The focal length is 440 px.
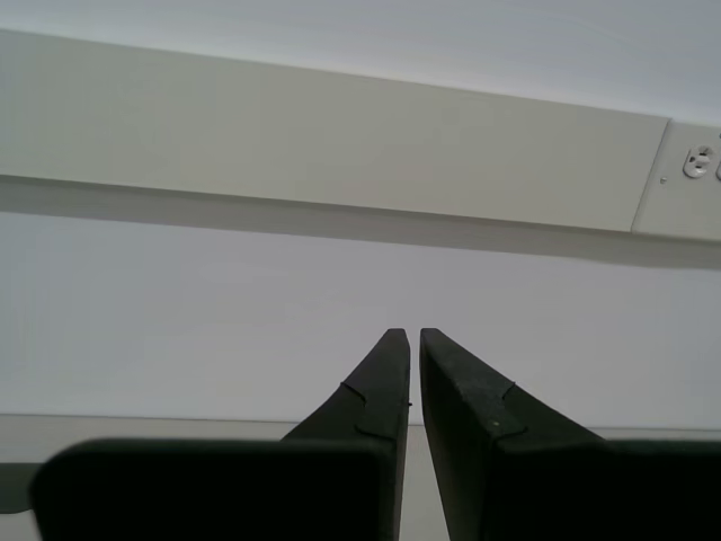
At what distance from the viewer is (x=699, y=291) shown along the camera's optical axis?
635 millimetres

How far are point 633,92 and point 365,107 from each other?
0.31m

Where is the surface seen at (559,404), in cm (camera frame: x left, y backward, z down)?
(-29.5, -67.7, 19.2)

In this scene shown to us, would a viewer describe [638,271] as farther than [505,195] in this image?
Yes

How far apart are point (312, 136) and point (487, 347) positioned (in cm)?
37.5

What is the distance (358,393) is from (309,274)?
0.48m

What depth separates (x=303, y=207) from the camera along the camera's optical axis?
1.691 feet

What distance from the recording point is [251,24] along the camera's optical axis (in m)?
0.43

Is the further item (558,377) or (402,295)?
(558,377)

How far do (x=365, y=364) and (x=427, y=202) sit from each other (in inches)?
16.54

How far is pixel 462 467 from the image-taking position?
2.86 inches

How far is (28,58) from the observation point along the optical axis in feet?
1.27

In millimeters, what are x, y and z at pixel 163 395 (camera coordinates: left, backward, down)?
(267, -582, 153)

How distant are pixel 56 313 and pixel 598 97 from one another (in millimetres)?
675

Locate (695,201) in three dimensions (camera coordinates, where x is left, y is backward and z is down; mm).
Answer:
(-343, -456, -81)

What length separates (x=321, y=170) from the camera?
0.46m

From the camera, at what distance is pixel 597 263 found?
0.60m

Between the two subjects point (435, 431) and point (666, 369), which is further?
point (666, 369)

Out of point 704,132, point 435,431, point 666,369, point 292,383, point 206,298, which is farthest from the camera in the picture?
point 666,369

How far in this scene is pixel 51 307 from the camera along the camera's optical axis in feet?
1.70

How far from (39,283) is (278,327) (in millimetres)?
276

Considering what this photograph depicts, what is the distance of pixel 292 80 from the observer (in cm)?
42.1

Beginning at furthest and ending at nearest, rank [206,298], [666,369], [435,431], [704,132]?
[666,369]
[206,298]
[704,132]
[435,431]
